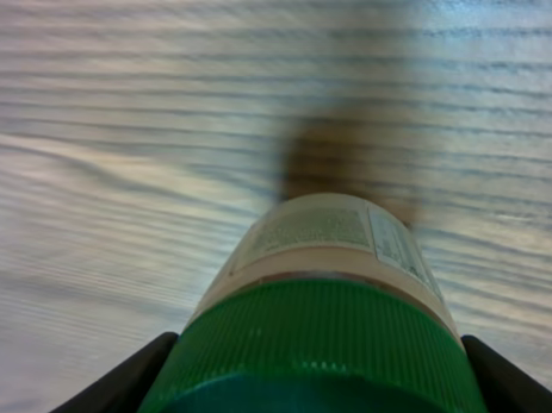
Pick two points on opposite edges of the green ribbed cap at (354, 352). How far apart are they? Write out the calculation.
True size ≈ 5.6 cm
Edges: (170, 353), (464, 352)
Size in the image = √((464 − 170)² + (353 − 352)²) = 294 px
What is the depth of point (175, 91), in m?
0.15
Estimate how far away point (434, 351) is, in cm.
6.7
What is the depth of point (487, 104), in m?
0.13
